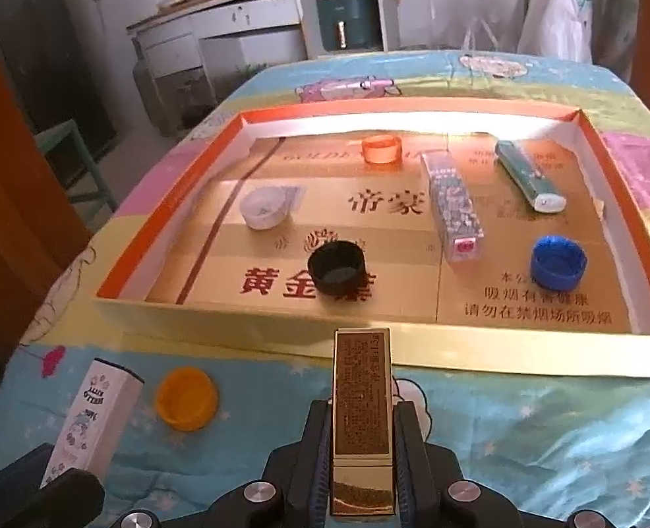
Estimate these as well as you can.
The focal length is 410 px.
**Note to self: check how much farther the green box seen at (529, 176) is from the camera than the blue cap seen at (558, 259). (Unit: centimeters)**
Approximately 3.9 cm.

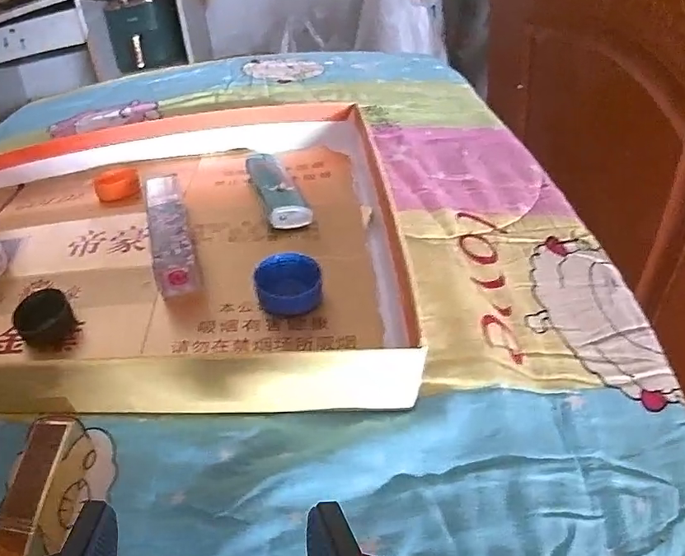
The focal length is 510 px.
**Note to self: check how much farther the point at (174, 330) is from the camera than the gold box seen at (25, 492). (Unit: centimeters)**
Approximately 8.0 cm.

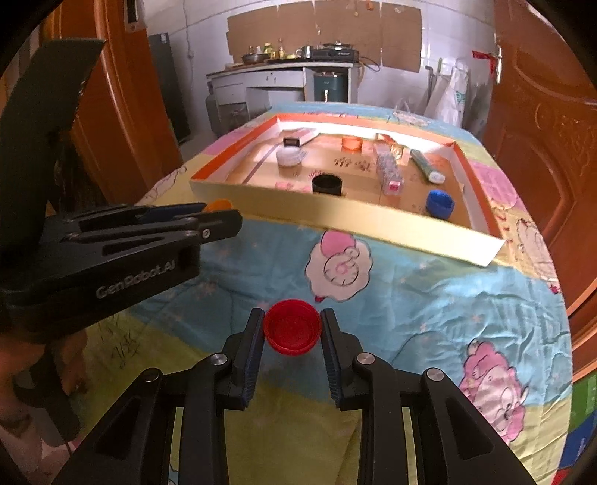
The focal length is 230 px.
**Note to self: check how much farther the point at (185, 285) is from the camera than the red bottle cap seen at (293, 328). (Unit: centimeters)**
Approximately 5.1 cm.

